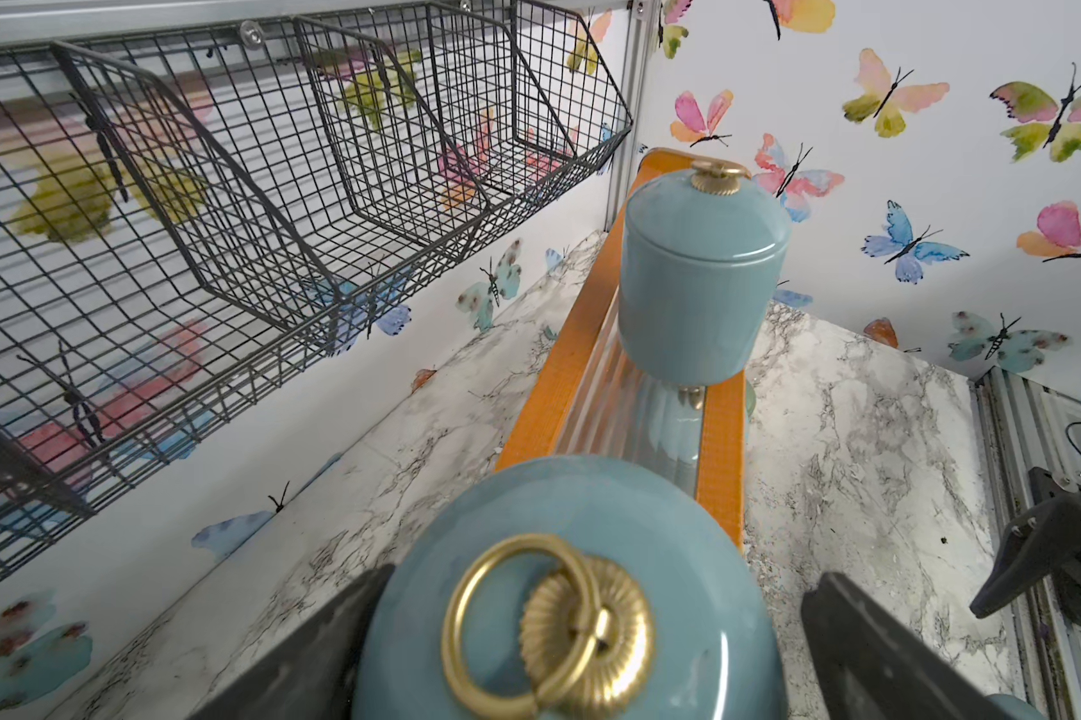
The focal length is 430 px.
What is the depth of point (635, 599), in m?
0.070
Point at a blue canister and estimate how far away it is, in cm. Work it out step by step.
Pixel: (705, 232)
Endpoints: (620, 267), (777, 278)
Apparent size = sqrt((777 - 620)^2 + (278 - 267)^2) = 157 px
True size: about 7.1 cm
Depth = focal length * true size / apparent size = 430 * 7.1 / 157 = 19.4 cm
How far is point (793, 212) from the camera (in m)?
0.782
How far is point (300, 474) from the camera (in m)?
0.453
